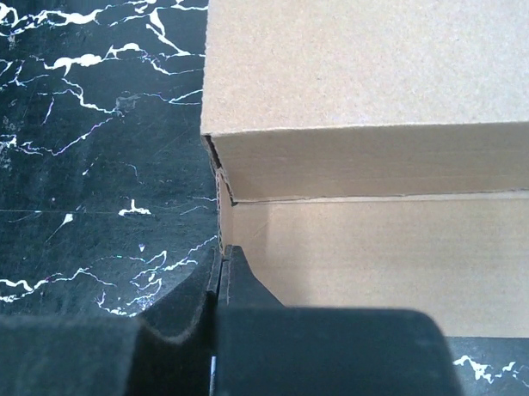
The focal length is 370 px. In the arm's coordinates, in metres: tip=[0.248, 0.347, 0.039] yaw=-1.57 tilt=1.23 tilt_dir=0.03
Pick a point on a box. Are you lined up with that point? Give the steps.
Box: pixel (405, 113)
Spot straight below the gripper: (230, 265)
Gap right in the image: about 0.064 m
Gap up in the image: about 0.033 m
Image right, in the arm's axes = (cos(yaw), sin(yaw)) = (cos(-1.57), sin(-1.57)) = (0.001, -1.000)
Image up, in the arm's axes = (-sin(yaw), cos(yaw)) = (1.000, 0.001)
Move = gap right * image right + gap up * image up = 0.064 * (0.001, -1.000) + 0.033 * (1.000, 0.001) = (0.033, -0.064) m
New position = tip + move = (0.248, 0.347) + (0.033, -0.064) = (0.281, 0.283) m
Distance to move = sqrt(0.033^2 + (-0.064)^2) = 0.072 m
Lined up (within 0.02 m)? 0.072 >= 0.02, so no
